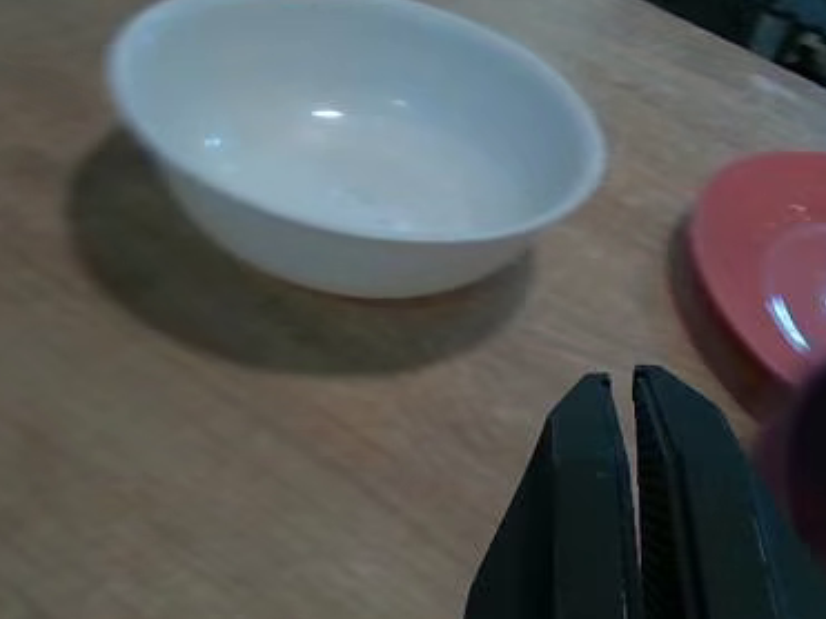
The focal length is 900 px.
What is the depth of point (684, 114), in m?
0.454
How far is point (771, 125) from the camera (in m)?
0.472
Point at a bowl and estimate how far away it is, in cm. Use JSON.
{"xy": [364, 143], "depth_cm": 33.6}
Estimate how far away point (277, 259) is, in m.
0.244
